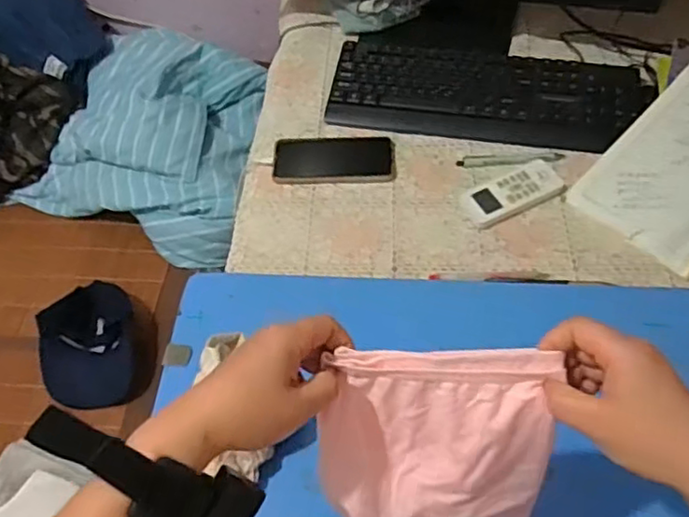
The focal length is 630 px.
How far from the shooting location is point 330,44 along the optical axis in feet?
3.360

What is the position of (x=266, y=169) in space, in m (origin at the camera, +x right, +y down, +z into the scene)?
(-0.106, -0.121, 0.854)

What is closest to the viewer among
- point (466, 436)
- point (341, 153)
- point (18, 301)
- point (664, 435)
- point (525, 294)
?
point (664, 435)

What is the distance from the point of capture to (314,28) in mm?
1051

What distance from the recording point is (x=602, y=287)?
72.3 centimetres

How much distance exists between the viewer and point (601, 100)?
34.90 inches

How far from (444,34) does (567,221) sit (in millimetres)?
408

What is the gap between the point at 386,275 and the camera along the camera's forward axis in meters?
0.761

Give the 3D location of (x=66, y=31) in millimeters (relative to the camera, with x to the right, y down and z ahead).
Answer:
(-558, -457, 1261)

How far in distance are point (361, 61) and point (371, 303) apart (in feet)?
1.281

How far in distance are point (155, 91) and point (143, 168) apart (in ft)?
0.496

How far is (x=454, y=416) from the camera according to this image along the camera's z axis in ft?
1.361

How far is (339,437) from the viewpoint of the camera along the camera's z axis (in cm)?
43.0

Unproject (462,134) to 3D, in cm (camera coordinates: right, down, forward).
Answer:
(16.8, -17.6, 89.2)

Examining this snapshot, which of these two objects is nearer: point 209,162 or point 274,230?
point 274,230

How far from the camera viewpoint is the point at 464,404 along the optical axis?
1.344 ft

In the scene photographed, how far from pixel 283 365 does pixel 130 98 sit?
3.191 feet

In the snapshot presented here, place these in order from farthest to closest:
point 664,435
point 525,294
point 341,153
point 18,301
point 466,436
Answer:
1. point 18,301
2. point 341,153
3. point 525,294
4. point 466,436
5. point 664,435

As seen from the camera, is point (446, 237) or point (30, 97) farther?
point (30, 97)

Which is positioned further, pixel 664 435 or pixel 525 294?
pixel 525 294

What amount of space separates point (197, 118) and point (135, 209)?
21.1 cm

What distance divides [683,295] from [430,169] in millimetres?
343

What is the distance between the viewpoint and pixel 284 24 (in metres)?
1.075
